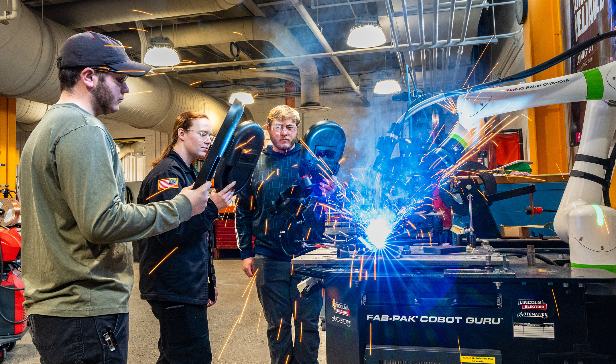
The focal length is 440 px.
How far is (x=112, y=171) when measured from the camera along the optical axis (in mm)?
1098

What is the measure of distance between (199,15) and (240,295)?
4857 mm

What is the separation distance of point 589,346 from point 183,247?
140cm

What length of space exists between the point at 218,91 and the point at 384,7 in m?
6.06

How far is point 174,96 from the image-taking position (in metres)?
7.96

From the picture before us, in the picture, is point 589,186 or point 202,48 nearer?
point 589,186

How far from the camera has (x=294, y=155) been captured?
246 cm

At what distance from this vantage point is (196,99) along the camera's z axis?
8.75 metres

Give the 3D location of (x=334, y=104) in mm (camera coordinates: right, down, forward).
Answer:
(656, -1911, 10950)

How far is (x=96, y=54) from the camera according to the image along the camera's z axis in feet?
3.89

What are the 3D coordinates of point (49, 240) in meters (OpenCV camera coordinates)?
(-0.65, 0.15, 1.09)

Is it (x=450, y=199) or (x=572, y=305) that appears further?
(x=450, y=199)

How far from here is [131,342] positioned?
11.2 feet

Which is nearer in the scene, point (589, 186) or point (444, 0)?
point (589, 186)

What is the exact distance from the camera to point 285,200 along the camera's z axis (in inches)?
81.0

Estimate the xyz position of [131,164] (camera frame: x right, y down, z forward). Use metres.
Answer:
(-5.33, -0.53, 13.14)

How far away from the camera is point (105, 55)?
3.93ft

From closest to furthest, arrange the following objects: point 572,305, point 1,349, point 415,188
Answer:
point 572,305
point 415,188
point 1,349

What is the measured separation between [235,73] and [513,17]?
6326 millimetres

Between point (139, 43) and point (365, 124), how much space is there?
563 cm

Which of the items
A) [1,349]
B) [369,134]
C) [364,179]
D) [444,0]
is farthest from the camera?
[369,134]

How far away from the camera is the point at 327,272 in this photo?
1.38 meters

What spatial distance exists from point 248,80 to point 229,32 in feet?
12.6
